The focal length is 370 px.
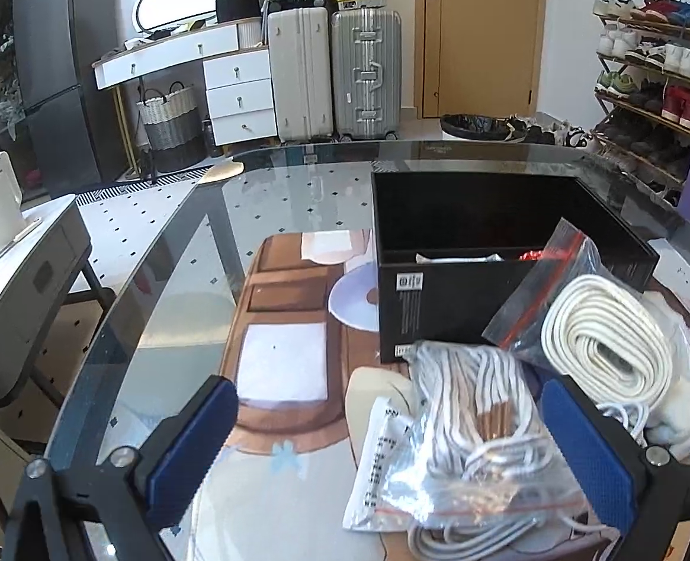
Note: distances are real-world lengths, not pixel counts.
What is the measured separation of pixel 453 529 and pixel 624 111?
2009 millimetres

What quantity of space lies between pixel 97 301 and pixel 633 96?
226.7 centimetres

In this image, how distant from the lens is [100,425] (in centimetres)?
18.9

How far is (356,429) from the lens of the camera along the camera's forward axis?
0.182 meters

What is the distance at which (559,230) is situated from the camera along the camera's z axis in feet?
0.526

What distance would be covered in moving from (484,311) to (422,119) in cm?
229.9

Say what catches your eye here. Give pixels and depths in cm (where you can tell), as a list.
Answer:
- rolled white strap (606, 335): 13.9 cm
- black open box (512, 258)

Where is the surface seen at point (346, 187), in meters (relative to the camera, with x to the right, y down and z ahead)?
(0.000, -0.113, 0.434)

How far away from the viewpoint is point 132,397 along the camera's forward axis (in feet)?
0.678

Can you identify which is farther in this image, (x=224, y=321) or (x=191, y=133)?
(x=191, y=133)

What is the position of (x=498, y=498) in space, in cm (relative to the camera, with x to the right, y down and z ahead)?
(5.3, 7.9, 10.5)

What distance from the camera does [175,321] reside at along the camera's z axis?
263 mm

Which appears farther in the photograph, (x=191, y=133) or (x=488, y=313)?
(x=191, y=133)

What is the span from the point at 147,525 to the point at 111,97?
2.328 metres

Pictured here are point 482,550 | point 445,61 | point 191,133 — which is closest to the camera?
point 482,550

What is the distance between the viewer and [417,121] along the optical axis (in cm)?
215.5

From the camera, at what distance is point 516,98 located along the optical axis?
2171 millimetres

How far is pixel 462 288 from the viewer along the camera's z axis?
17.6 centimetres
